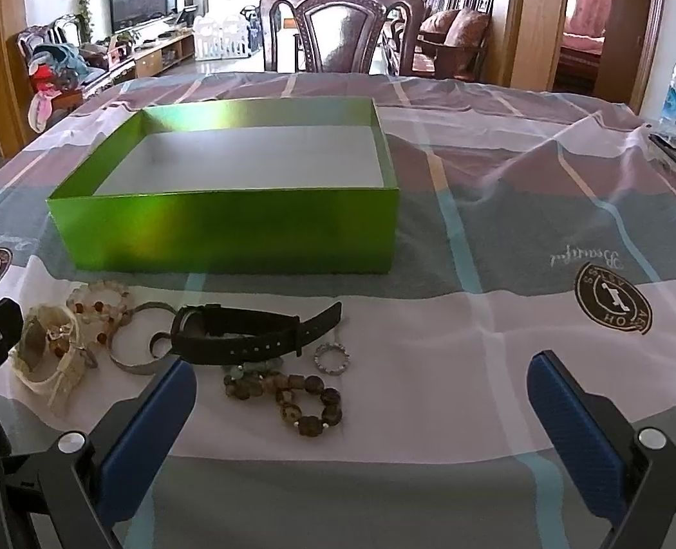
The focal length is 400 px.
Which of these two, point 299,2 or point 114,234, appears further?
point 299,2

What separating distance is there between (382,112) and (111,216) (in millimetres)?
444

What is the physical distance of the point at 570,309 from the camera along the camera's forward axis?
0.267 m

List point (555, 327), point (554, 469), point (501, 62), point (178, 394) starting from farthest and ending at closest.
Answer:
point (501, 62) > point (555, 327) > point (554, 469) > point (178, 394)

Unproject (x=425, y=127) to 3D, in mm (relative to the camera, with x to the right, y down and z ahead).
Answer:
(125, -210, 530)

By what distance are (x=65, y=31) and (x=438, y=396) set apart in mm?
3995

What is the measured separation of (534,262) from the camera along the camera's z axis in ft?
1.007

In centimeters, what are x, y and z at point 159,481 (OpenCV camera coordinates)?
(-9.7, 11.3, 17.7)

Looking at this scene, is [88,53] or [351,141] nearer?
[351,141]

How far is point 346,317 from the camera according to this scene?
0.882 feet

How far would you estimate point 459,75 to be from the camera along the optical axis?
2359mm

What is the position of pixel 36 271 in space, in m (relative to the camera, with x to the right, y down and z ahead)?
(-0.267, 0.003, 0.275)

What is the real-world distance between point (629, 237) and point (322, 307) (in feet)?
1.077

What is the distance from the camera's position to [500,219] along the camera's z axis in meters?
0.352

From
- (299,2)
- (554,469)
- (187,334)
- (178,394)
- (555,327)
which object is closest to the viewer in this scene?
(178,394)

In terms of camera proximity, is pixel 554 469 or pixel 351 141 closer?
pixel 554 469

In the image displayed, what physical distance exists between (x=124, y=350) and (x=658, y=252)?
19.51 inches

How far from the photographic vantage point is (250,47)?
418.7 cm

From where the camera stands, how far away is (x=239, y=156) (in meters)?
0.428

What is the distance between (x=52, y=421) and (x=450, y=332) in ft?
0.894

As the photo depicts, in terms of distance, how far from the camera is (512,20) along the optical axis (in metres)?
1.743

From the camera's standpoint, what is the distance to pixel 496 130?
1.751 ft

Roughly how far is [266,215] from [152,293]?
0.112m
